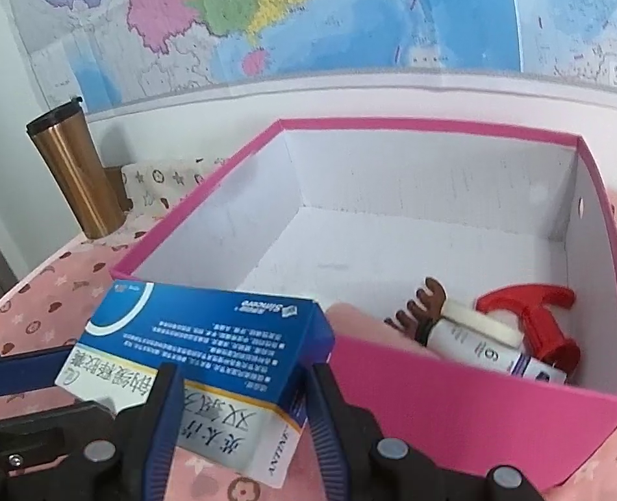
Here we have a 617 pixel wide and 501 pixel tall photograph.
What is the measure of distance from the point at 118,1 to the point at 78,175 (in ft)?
0.819

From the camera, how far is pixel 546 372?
0.199 m

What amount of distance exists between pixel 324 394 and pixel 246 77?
40.3 centimetres

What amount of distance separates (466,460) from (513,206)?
23.6 cm

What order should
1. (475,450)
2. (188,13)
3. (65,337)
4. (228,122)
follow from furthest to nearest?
(228,122) > (188,13) > (65,337) > (475,450)

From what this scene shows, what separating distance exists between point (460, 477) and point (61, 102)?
0.775 metres

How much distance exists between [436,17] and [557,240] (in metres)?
0.225

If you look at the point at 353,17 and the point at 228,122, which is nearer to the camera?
the point at 353,17

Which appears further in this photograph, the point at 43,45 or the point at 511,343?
the point at 43,45

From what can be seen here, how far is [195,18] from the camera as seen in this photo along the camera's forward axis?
0.395 m

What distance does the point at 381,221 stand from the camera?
1.304ft

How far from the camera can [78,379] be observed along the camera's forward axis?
13.6 centimetres

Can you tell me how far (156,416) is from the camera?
0.272ft

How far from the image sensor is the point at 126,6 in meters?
0.416

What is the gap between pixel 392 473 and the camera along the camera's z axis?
70 millimetres

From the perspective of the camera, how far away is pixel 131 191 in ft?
1.853

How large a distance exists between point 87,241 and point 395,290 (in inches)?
16.93

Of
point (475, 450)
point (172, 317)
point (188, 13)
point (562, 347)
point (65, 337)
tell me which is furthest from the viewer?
point (188, 13)

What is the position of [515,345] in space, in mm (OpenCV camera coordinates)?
(129, 55, 217)

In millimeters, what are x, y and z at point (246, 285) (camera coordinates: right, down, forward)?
(-57, 32, 361)

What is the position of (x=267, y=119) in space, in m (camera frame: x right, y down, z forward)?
(-0.043, -0.152, 0.444)

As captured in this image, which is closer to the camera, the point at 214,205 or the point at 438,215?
the point at 214,205

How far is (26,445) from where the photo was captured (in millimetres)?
94
